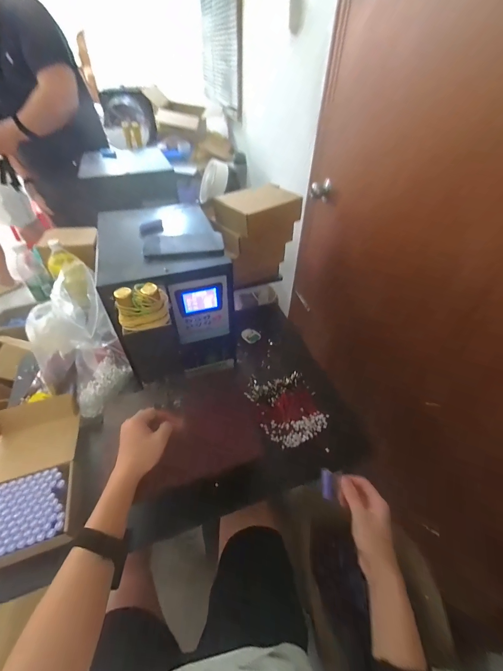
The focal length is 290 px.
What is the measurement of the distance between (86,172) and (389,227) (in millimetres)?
774

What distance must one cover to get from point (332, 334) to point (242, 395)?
0.459m

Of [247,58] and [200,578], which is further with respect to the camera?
[247,58]

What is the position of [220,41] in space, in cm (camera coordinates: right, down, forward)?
(-19.5, -183.9, 180.3)

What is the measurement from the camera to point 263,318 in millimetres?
952

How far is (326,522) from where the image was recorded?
1.102 meters

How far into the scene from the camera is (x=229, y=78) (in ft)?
5.791

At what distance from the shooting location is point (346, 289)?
0.946m

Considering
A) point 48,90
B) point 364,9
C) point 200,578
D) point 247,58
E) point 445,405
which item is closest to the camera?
point 445,405

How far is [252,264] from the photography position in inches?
37.64

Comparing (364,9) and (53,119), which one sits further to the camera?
(53,119)

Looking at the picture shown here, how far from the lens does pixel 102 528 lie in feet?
1.337

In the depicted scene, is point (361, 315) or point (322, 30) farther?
point (322, 30)

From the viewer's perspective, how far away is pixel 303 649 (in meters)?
0.515

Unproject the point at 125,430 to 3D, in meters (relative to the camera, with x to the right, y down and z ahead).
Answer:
(-0.212, 0.159, 0.485)

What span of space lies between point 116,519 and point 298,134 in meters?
1.926

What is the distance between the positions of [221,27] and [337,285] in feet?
6.271

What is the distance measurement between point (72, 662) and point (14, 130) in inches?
60.16

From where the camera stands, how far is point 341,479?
1.570 feet

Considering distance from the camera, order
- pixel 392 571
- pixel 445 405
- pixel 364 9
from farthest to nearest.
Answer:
pixel 364 9 > pixel 445 405 > pixel 392 571

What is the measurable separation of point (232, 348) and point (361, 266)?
476 millimetres

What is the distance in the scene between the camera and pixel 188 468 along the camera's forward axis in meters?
0.645

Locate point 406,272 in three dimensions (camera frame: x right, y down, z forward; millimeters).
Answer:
(365, -148, 681)
